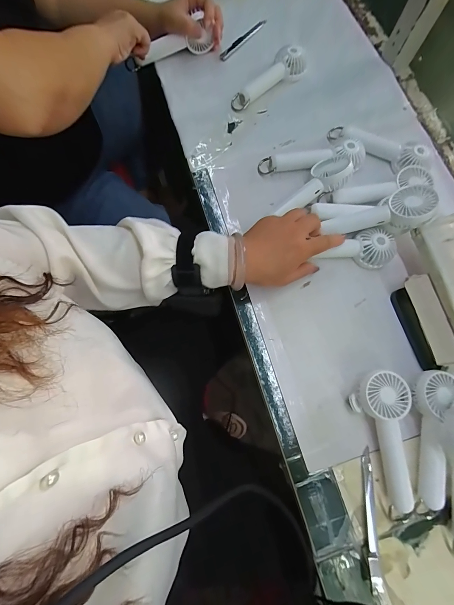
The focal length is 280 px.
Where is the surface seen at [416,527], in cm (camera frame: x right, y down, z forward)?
(21.5, 25.5, 32.3)

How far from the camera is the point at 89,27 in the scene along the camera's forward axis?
0.363m

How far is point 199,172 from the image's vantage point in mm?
448

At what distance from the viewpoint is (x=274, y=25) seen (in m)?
0.544

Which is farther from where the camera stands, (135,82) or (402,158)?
(135,82)

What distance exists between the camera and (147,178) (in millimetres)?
924

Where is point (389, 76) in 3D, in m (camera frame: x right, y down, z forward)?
(0.296, -0.412, 0.518)

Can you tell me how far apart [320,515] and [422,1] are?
0.741 meters

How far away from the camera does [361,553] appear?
31.4cm

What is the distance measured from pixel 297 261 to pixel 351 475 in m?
0.263

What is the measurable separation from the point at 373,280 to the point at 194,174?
31.5cm

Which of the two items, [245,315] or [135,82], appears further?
[135,82]

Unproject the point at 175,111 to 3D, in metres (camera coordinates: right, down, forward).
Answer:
(-0.086, -0.320, 0.476)

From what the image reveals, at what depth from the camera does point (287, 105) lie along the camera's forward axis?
1.620ft

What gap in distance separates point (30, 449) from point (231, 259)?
0.248 meters

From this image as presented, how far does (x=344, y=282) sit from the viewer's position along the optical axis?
0.407 meters

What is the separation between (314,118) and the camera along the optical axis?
1.583 feet

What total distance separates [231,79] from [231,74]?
13 millimetres

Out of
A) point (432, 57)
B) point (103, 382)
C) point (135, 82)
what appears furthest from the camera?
point (432, 57)

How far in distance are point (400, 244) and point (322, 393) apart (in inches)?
9.61

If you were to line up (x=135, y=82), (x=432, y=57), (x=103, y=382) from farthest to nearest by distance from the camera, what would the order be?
(x=432, y=57)
(x=135, y=82)
(x=103, y=382)

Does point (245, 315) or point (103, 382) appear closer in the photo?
point (103, 382)

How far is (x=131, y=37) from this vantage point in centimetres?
40.4
